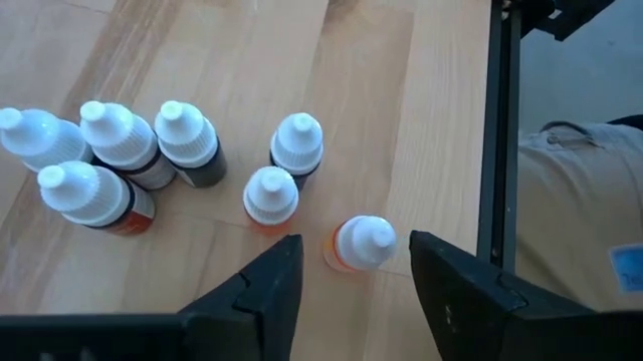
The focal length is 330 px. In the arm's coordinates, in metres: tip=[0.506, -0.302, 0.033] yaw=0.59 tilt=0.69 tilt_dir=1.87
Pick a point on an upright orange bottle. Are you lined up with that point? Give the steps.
Upright orange bottle: at (359, 244)
Where the gripper would land if lowered straight down: (354, 241)
Offset right in the picture ≈ -0.004 m
Offset up in the picture ≈ -0.004 m
Picture right, in the arm's axes = (cos(yaw), sin(yaw)) = (cos(0.59), sin(0.59)) = (0.831, 0.556)
Picture up, in the arm's axes = (-sin(yaw), cos(yaw)) = (-0.556, 0.831)
Move = offset right * picture right + offset up * picture up = -0.004 * (0.831, 0.556) + (-0.004) * (-0.556, 0.831) = (-0.001, -0.006) m
Target = tip + move = (0.506, -0.302) + (-0.001, -0.006) = (0.505, -0.308) m
Length of the move = sqrt((-0.001)^2 + (-0.006)^2) = 0.006 m
Lined up (within 0.02 m)? 0.006 < 0.02, so yes
